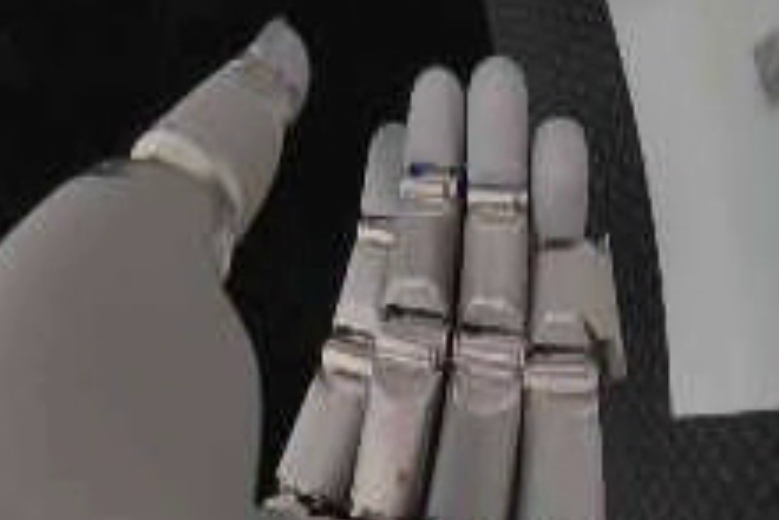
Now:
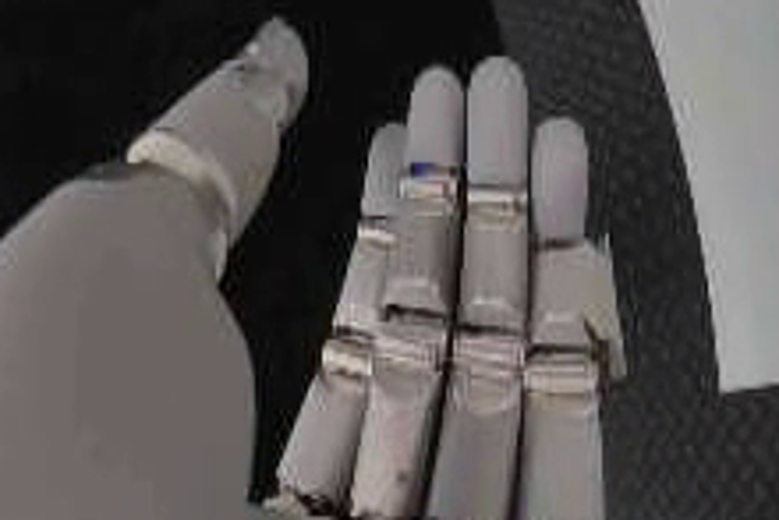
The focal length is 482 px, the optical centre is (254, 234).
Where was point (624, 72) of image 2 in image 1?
[602, 113]
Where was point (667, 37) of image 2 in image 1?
[641, 85]
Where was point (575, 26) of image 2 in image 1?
[561, 64]
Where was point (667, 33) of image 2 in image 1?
[641, 82]
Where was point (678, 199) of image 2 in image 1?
[642, 237]
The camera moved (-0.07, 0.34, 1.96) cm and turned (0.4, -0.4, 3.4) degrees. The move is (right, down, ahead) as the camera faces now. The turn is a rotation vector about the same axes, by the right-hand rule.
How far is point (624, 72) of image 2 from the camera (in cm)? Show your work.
Match in image 1: (602, 113)
Lens distortion: too large to triangulate
Estimated depth ~ 18.6 cm
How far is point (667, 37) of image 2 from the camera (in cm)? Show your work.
Match in image 1: (641, 85)
Lens distortion: too large to triangulate
Estimated depth ~ 15.0 cm
